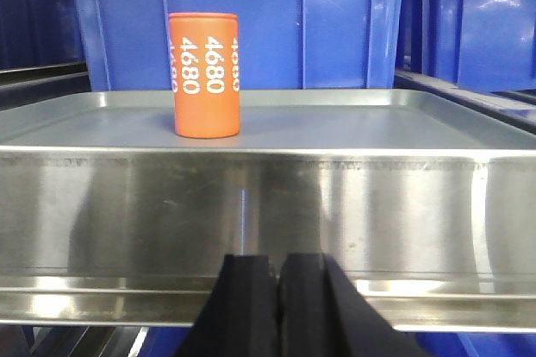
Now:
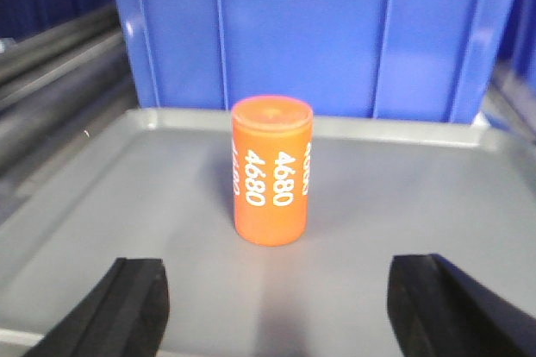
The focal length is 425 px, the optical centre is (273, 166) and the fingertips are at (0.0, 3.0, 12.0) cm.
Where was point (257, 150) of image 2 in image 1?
[190, 36]
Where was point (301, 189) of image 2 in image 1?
[231, 82]
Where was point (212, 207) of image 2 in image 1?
[157, 128]
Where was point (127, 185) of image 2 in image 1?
[77, 126]
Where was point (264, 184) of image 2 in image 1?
[197, 69]
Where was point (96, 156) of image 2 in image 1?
[47, 110]
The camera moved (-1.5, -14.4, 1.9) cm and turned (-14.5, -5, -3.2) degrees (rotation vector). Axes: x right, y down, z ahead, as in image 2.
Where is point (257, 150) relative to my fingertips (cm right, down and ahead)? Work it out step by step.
Match in image 1: (190, 36)
Lens distortion: small
Corrected for the turn = (190, 36) rotated by (14.5, 5, 3.2) degrees = (232, -96)
Shift in y = -96 − 150 = -246 px
Pixels from centre = -96 − 166 = -262 px
Depth = (focal length × move down − pixels from centre × move ahead) ÷ shift = (425 × (-14.4) − (-262) × 1.9) ÷ (-246) = (-6120 − (-497.8)) ÷ (-246) = -5622.2 ÷ (-246) = 22.9 cm
Right of the camera = (x − centre x) × depth ÷ focal length = (257 − 273) × 22.9 ÷ 425 = -0.9 cm
Down from the camera = (y − centre y) × depth ÷ focal length = (150 − 166) × 22.9 ÷ 425 = -0.9 cm
Offset = (right, down, depth) − fingertips = (-0.9, -0.9, 22.9) − (0.0, 3.0, 12.0) = (-0.9, -3.9, 10.9) cm
If I closed now, would that point be between the fingertips? no
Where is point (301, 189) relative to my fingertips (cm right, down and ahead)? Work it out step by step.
Match in image 1: (231, 82)
Lens distortion: small
Corrected for the turn = (231, 82) rotated by (14.5, 5, 3.2) degrees = (275, -39)
Shift in y = -39 − 189 = -228 px
Pixels from centre = -39 − 166 = -205 px
Depth = (focal length × move down − pixels from centre × move ahead) ÷ shift = (425 × (-14.4) − (-205) × 1.9) ÷ (-228) = (-6120 − (-389.5)) ÷ (-228) = -5730.5 ÷ (-228) = 25.1 cm
Right of the camera = (x − centre x) × depth ÷ focal length = (301 − 273) × 25.1 ÷ 425 = 1.7 cm
Down from the camera = (y − centre y) × depth ÷ focal length = (189 − 166) × 25.1 ÷ 425 = 1.4 cm
Offset = (right, down, depth) − fingertips = (1.7, 1.4, 25.1) − (0.0, 3.0, 12.0) = (1.7, -1.6, 13.1) cm
If I closed now, would that point be between the fingertips? no
